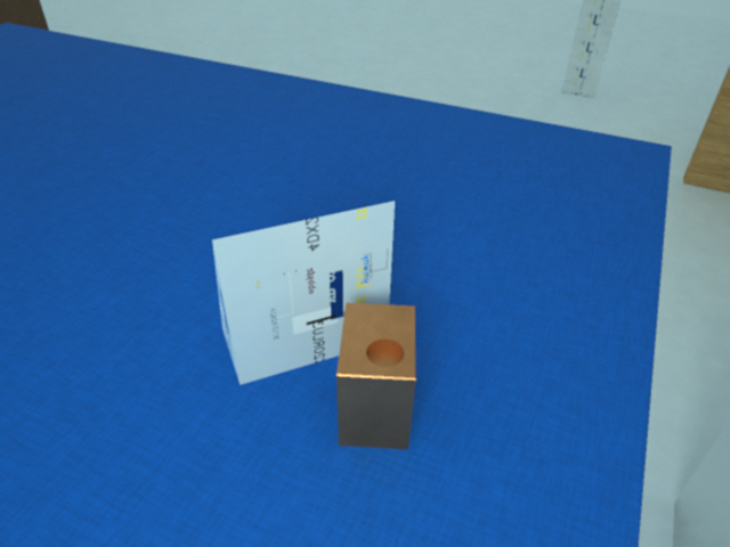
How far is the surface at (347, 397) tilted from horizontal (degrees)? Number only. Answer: 90
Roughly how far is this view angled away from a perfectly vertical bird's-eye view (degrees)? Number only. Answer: 51
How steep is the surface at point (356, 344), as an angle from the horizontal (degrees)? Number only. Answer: 0
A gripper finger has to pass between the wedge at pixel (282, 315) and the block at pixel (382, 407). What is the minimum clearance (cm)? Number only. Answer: 1.9
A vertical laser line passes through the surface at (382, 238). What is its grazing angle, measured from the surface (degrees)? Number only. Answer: 0
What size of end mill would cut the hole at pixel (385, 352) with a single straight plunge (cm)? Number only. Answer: 2.4
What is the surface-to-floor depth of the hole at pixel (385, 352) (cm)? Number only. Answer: 0.8
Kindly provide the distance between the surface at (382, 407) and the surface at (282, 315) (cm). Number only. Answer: 9.9
